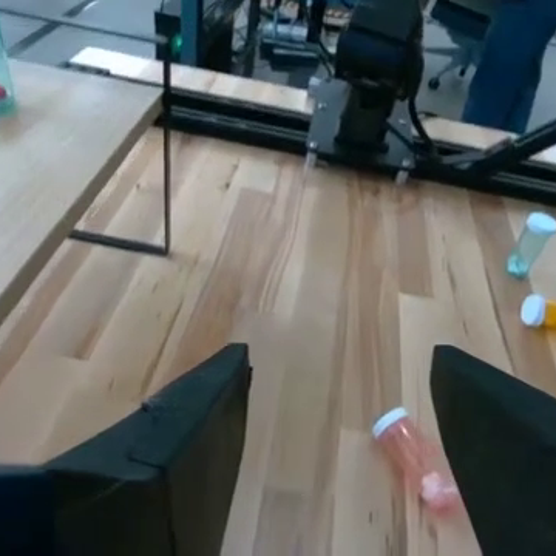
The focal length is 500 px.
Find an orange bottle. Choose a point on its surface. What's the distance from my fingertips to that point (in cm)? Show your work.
Where the fingertips would meet: pixel (350, 369), depth ≈ 11.0 cm
Orange bottle: pixel (413, 450), depth ≈ 33.1 cm
Forward = object depth - fingertip depth = 33.1 - 11.0 = 22.1 cm
Right of the fingertips ≈ 6.2 cm
Down from the fingertips ≈ 9.2 cm
Straight-line distance = √(forward² + right² + down²) = √(22.1² + 6.2² + 9.2²) = 24.7 cm
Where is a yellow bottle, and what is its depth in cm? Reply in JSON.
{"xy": [545, 314], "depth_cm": 42.4}
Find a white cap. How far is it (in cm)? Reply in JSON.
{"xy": [399, 411], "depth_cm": 32.3}
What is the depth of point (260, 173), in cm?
54.3
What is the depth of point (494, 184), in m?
0.580
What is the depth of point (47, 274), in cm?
39.1
